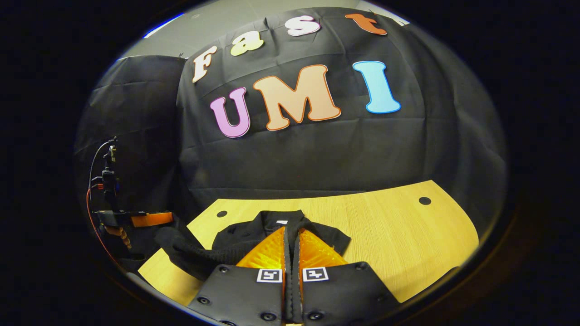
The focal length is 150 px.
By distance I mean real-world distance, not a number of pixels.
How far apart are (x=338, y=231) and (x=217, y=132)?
0.882 m

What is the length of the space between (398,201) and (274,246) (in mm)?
527

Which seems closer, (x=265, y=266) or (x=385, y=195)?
(x=265, y=266)

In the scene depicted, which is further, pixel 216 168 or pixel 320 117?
pixel 216 168

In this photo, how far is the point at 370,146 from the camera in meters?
0.598

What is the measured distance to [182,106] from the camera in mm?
875

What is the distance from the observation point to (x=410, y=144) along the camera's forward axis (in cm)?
50.8

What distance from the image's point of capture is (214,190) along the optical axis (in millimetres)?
1010

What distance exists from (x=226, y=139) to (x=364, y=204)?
81.9 centimetres

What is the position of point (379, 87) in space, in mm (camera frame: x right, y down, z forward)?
(387, -386, 492)

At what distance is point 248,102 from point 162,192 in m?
0.912

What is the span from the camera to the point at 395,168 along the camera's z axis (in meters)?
0.572

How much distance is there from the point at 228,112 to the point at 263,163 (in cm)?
39.8

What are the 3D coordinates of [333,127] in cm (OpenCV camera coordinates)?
(19.6, -18.4, 63.8)

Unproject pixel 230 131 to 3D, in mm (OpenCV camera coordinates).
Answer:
(-343, -216, 817)

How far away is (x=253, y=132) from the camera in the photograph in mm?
773

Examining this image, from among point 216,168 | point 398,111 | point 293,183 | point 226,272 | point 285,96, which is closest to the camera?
point 226,272

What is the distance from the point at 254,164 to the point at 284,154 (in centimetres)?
20.0

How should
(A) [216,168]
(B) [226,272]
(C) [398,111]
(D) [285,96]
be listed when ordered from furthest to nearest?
(A) [216,168] → (D) [285,96] → (C) [398,111] → (B) [226,272]

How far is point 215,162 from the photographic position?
0.928m

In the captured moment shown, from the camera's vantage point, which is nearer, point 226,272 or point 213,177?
point 226,272

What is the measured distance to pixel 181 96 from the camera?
0.839m

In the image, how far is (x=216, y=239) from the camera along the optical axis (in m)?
0.415
